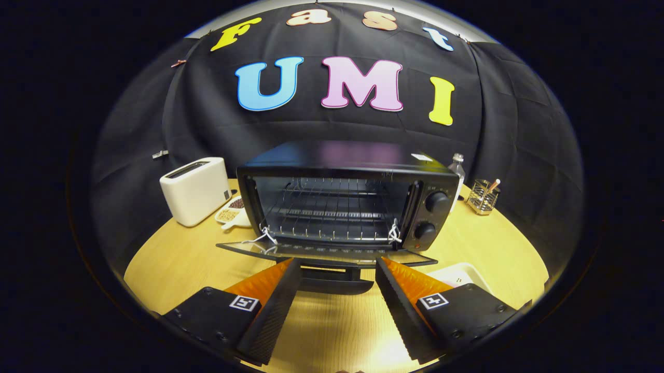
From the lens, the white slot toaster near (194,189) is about 32.4 centimeters away.
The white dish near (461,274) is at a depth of 21.0 centimeters.
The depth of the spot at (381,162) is 23.4 centimeters.
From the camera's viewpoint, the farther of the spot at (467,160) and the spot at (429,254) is the spot at (467,160).
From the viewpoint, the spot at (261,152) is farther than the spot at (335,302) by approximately 50.9 centimeters.
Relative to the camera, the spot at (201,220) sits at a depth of 35.7 centimeters.
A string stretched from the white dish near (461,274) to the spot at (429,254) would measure 8.9 centimeters.
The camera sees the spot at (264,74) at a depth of 53.2 centimeters.
